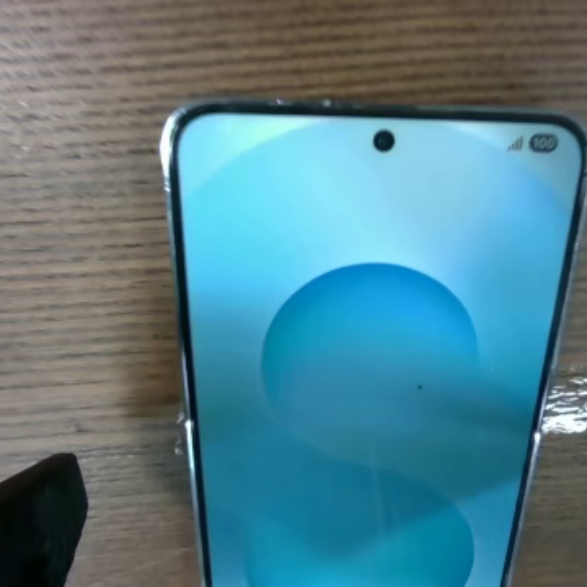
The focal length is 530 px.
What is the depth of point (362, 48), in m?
0.088
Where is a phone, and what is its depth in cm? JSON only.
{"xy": [379, 220], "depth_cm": 9.0}
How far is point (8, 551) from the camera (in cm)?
7.5
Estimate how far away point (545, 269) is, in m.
0.094
